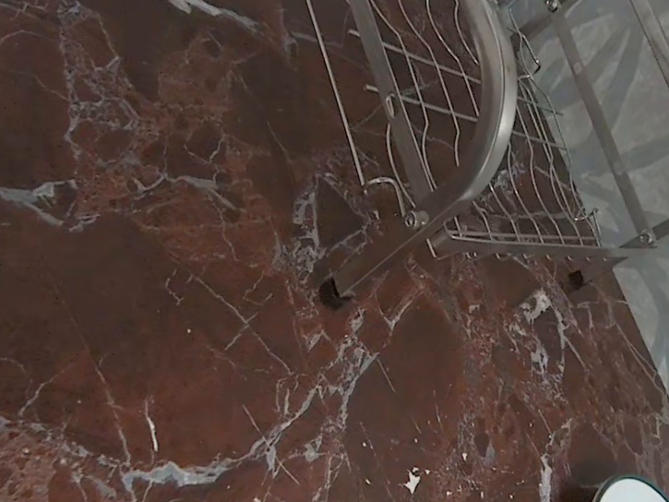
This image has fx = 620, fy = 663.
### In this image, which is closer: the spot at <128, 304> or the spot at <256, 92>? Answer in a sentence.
In this photo, of the spot at <128, 304> and the spot at <256, 92>, the one closer to the camera is the spot at <128, 304>.

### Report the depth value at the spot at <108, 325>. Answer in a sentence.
Looking through the camera, the spot at <108, 325> is about 27.3 cm away.

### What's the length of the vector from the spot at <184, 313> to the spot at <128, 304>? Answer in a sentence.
The actual distance between the spot at <184, 313> and the spot at <128, 304> is close to 2.5 cm.

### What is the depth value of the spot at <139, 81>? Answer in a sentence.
The spot at <139, 81> is at a depth of 34.1 cm.

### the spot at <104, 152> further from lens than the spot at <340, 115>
no

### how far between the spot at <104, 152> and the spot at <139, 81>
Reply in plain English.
Straight-line distance, the spot at <104, 152> to the spot at <139, 81>: 5.0 cm.

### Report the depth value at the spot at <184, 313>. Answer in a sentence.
The spot at <184, 313> appears at a camera distance of 29.7 cm.

